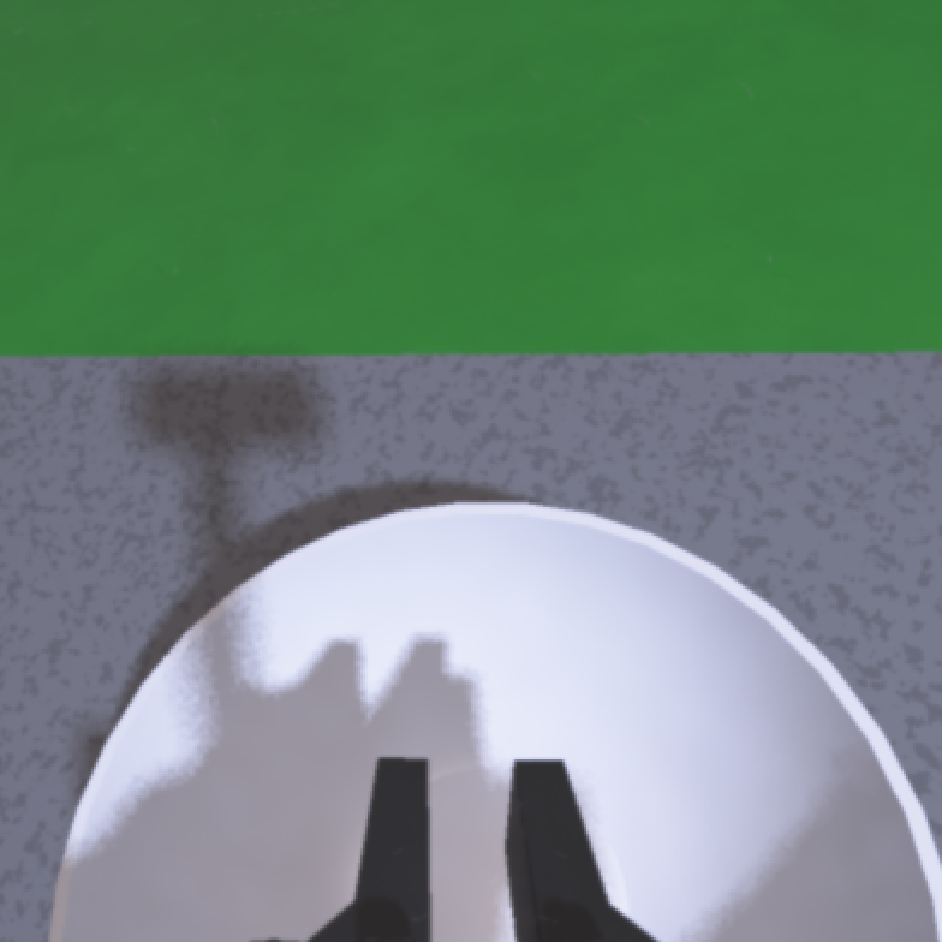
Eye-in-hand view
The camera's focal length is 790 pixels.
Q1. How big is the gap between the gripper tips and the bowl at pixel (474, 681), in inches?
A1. 3.2 in

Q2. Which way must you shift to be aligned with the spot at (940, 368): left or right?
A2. Right

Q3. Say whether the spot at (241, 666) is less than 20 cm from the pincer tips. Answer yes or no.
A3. Yes

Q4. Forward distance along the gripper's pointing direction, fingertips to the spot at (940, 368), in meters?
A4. 0.147 m

